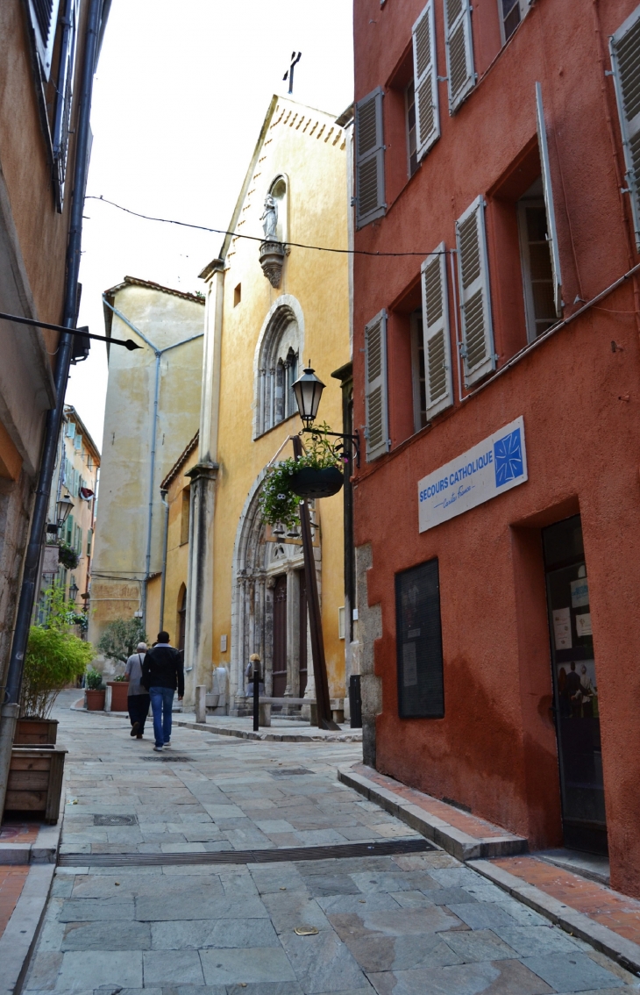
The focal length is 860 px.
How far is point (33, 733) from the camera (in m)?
7.512
